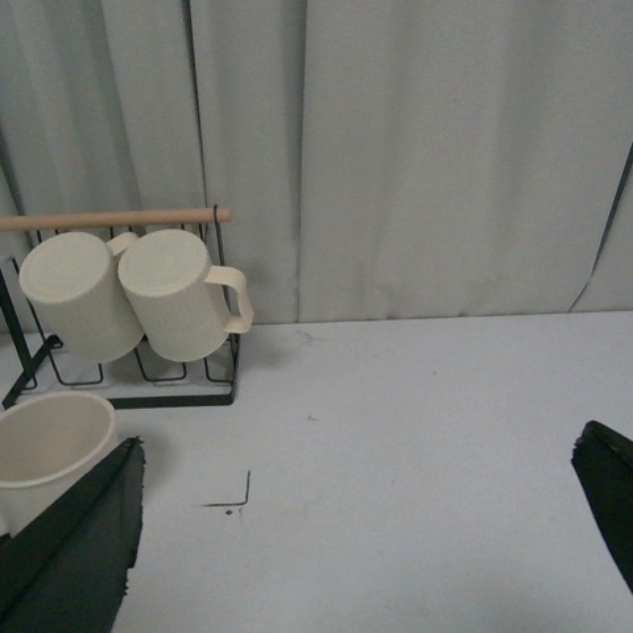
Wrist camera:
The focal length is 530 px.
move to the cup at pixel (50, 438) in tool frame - Left 20.0 cm / down 21.3 cm / forward 23.1 cm
